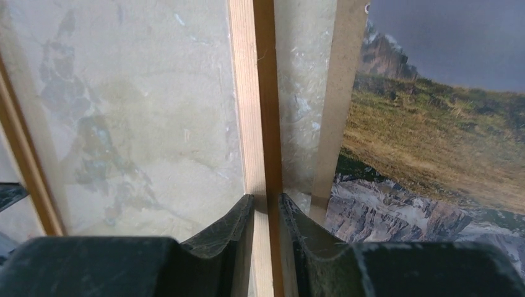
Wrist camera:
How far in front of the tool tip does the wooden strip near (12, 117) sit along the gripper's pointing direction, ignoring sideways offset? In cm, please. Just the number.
14.7
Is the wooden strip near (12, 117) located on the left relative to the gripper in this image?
yes
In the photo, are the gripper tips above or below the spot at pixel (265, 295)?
above
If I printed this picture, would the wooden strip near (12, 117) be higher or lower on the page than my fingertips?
higher
